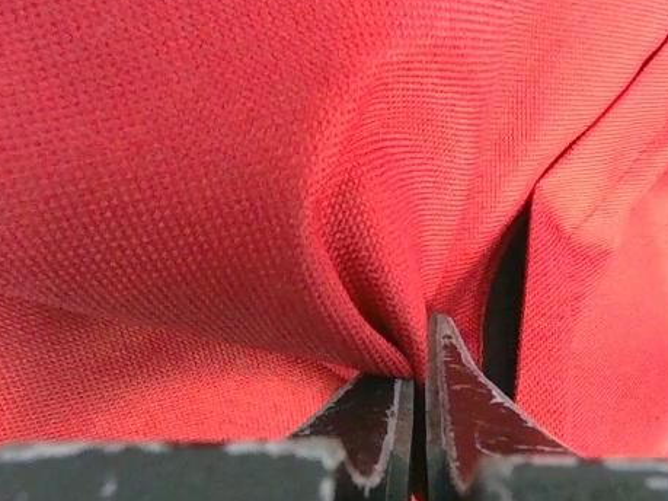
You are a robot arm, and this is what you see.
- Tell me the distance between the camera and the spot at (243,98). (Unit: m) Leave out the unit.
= 0.100
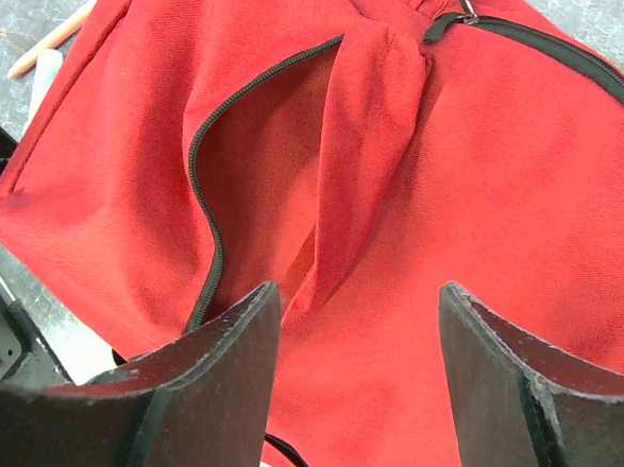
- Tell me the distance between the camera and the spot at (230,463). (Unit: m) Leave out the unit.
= 0.095
